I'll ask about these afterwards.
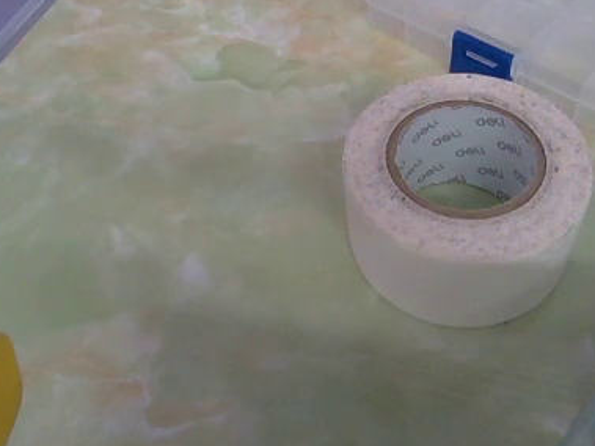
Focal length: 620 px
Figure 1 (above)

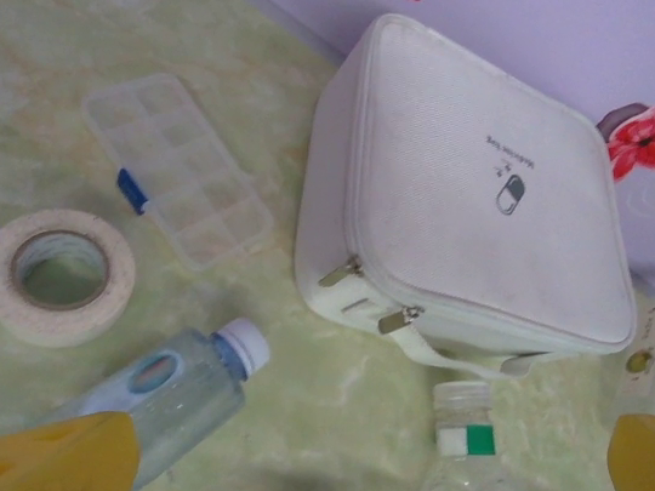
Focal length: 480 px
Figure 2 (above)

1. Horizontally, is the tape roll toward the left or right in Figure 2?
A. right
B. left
B. left
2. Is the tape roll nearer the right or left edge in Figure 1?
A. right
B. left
A. right
